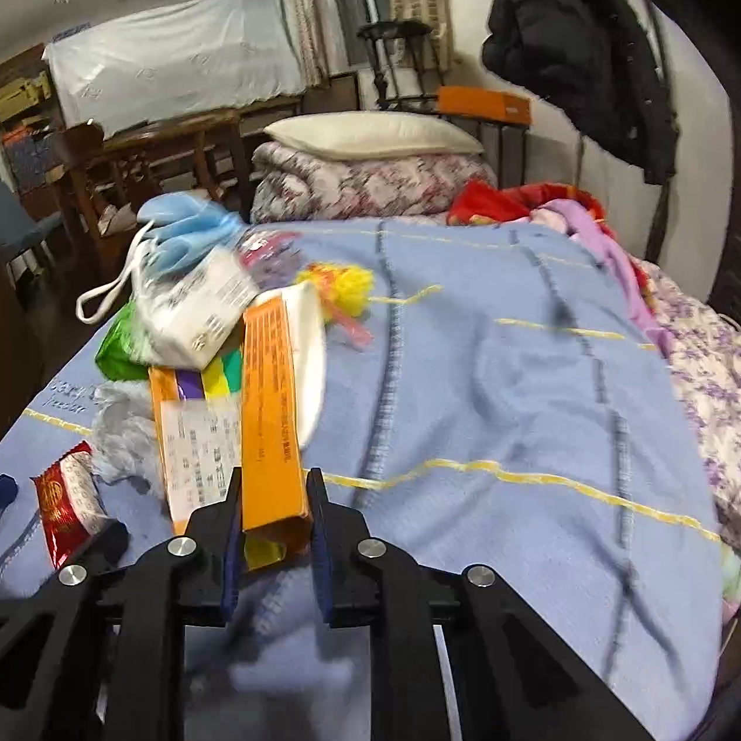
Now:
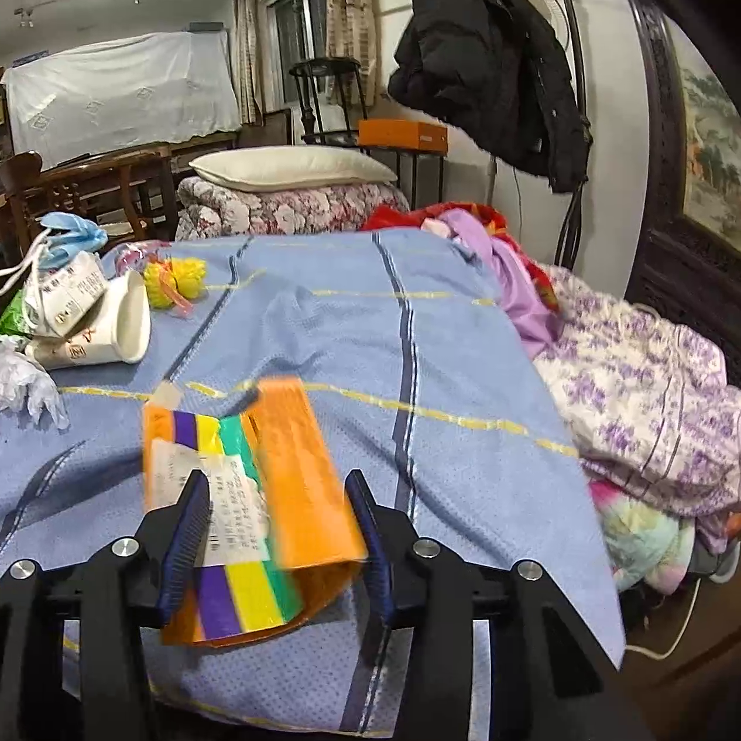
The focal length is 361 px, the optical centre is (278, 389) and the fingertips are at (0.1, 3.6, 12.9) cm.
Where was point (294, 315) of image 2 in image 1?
[499, 364]
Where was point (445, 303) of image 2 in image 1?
[619, 347]
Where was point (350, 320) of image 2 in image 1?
[550, 372]
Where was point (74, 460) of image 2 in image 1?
[293, 604]
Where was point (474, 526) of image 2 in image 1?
[665, 631]
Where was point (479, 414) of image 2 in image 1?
[672, 508]
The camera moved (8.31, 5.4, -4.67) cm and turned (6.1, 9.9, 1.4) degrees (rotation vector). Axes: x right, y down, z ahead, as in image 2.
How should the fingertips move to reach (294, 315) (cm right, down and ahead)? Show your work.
Same point in image 1: (499, 364)
Lens distortion: too large to triangulate
Depth by eye ≈ 24.1 cm
Right of the camera = (x - centre x) × depth / focal length = (294 - 278) × 24.1 / 361 = 1.1 cm
Down from the camera = (y - centre y) × depth / focal length = (315 - 389) × 24.1 / 361 = -4.9 cm
From the fingertips = (right, down, depth) - fingertips = (1.1, -4.9, 24.1) - (0.1, 3.6, 12.9) = (1.0, -8.5, 11.2) cm
Between the fingers? no
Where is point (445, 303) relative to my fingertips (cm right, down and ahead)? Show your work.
Same point in image 1: (619, 347)
Lens distortion: too large to triangulate
Depth by eye ≈ 26.3 cm
Right of the camera ≈ 13.4 cm
Down from the camera ≈ -6.9 cm
From the fingertips = (right, down, depth) - fingertips = (13.4, -6.9, 26.3) - (0.1, 3.6, 12.9) = (13.3, -10.5, 13.4) cm
Between the fingers? no
